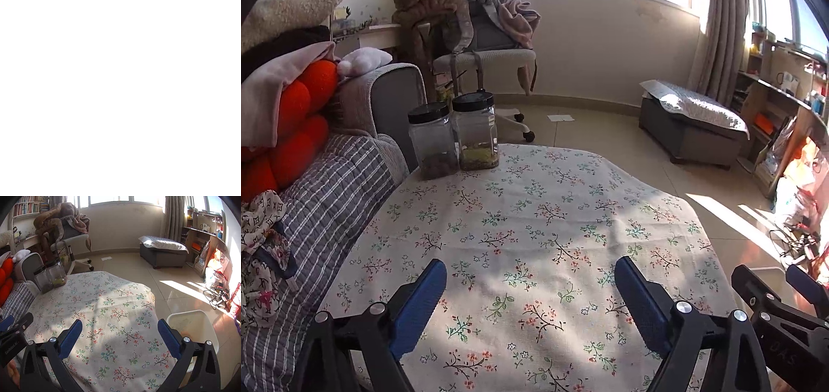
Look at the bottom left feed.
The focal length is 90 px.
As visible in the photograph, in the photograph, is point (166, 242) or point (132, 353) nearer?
point (132, 353)

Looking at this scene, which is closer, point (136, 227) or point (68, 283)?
point (68, 283)

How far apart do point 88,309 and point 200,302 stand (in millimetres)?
933

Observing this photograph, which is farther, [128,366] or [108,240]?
[108,240]

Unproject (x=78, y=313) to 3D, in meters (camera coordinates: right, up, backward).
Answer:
(-0.162, -0.072, -0.327)

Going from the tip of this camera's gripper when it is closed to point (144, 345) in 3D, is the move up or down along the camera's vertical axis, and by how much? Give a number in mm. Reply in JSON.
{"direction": "down", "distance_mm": 102}

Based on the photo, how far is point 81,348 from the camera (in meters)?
0.22

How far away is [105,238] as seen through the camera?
1.52 m

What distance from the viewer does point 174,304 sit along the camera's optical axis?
0.66m

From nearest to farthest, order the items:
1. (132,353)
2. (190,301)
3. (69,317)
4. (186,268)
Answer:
(132,353) < (69,317) < (190,301) < (186,268)

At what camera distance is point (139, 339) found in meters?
0.23

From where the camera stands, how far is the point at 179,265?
3.715 feet

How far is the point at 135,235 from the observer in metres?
1.49

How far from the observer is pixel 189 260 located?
1.41 m

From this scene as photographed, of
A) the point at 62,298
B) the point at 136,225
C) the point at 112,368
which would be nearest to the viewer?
the point at 112,368

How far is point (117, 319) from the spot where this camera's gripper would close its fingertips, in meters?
0.17

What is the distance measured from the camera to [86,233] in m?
0.88

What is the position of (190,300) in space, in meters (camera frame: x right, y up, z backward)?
(0.653, -0.054, -0.682)

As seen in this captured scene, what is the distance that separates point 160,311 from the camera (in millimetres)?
629

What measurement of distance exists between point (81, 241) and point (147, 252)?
2.920ft

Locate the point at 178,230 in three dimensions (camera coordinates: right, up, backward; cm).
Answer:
(107.6, 118.2, -115.3)

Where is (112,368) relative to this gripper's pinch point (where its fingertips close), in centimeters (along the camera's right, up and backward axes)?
(-2.2, -14.9, -4.9)

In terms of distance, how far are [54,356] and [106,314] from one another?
0.881 feet

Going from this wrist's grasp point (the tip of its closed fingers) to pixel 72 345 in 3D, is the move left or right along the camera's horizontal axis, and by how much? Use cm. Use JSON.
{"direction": "left", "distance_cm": 5.1}

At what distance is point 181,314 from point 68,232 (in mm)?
1280

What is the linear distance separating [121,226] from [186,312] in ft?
5.64

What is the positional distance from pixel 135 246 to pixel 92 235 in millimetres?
861
